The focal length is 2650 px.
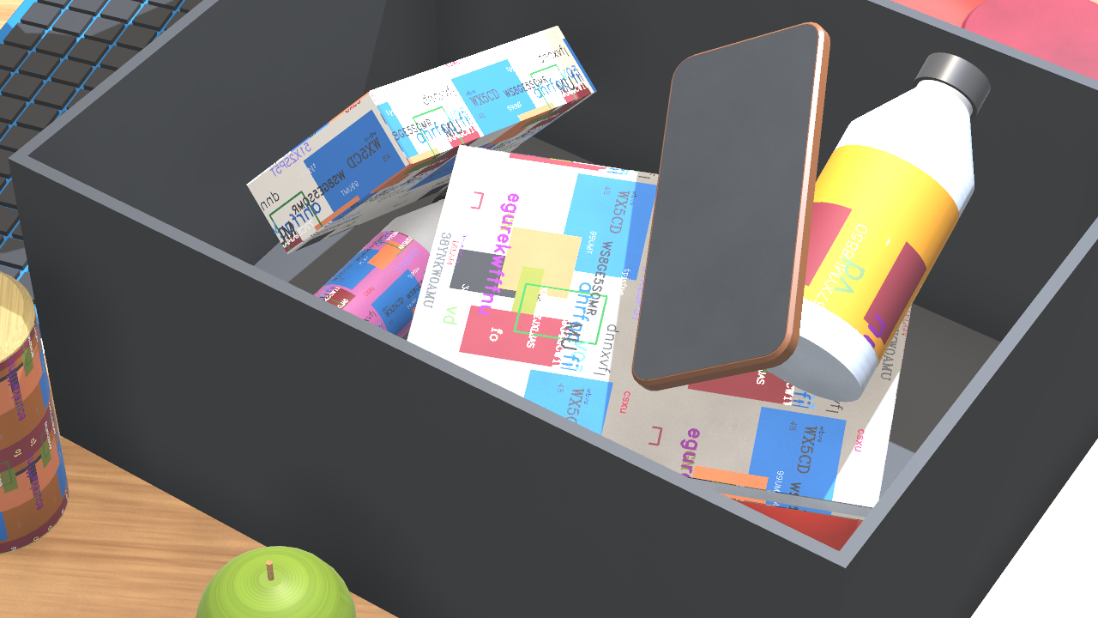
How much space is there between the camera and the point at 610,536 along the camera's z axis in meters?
1.024

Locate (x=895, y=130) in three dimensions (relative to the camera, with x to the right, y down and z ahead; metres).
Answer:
(0.142, -0.073, 1.089)

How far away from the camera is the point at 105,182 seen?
1.168 m

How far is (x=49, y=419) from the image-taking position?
3.782ft

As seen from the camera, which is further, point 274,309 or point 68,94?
point 68,94

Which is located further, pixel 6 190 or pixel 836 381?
pixel 6 190

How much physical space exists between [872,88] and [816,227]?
0.160 meters

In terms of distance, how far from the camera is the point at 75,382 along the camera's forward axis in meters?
1.191

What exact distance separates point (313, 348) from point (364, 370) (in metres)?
0.026

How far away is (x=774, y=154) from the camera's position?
1.092 m

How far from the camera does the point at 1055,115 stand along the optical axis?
1.164 meters

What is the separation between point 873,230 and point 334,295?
280mm

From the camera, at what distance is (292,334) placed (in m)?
1.066

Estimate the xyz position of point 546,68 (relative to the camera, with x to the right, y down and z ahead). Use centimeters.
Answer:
(-0.1, -11.4, 126.2)

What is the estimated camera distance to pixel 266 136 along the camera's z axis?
1.267m

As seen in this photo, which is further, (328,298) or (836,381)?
(328,298)

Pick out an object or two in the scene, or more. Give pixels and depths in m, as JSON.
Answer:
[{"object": "box", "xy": [418, 136], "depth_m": 1.168}]

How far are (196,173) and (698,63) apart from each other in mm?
246
